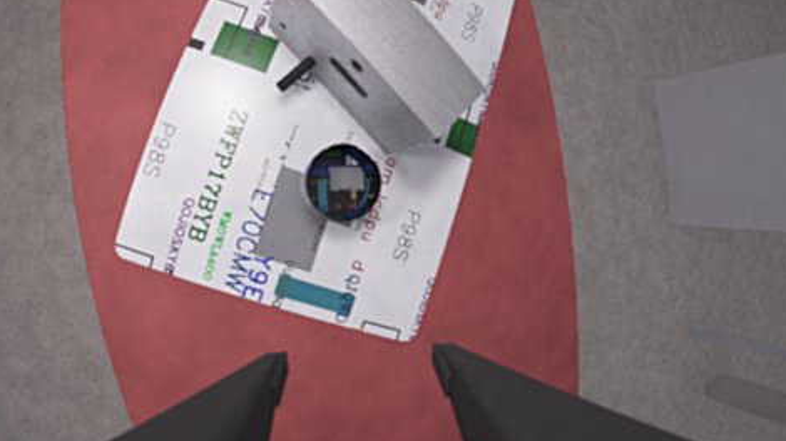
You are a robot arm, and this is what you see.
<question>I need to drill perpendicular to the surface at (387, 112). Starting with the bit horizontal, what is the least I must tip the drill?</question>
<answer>about 0°</answer>
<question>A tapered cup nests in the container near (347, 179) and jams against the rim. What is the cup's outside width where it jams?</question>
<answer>about 7.1 cm</answer>
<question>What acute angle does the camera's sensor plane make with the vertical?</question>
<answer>about 69°</answer>
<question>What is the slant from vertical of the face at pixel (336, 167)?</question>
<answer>about 90°</answer>
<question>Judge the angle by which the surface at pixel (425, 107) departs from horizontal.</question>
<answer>about 1°</answer>
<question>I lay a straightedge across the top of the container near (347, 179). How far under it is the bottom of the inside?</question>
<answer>about 4.3 cm</answer>
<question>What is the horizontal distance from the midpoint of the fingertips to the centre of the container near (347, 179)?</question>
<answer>about 9.5 cm</answer>
